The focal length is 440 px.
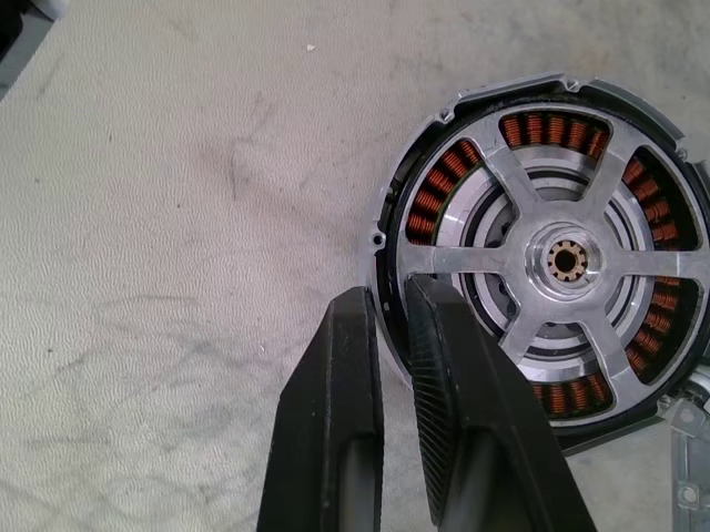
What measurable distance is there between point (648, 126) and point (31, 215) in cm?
17.6

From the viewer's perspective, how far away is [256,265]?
0.427 ft

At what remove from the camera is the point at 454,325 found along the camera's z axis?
7.4 centimetres

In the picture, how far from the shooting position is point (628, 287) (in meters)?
0.122

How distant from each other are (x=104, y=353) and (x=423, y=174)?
10.3 centimetres

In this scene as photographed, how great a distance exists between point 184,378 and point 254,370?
0.066ft

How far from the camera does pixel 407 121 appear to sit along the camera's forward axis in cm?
13.8

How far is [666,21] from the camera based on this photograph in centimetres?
15.5

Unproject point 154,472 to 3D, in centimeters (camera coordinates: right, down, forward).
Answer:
(-5.6, 5.9, 12.4)

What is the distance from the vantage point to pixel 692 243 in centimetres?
12.3

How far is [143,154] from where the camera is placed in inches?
5.01

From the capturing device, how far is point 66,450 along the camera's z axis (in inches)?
4.78

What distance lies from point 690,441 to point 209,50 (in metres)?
0.175

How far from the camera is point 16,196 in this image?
0.403ft

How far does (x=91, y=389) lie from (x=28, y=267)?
39mm

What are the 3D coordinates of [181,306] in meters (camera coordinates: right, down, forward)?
(-0.049, 0.012, 0.127)

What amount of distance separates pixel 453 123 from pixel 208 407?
0.353 feet

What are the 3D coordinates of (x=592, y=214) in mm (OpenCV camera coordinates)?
(66, -14, 118)
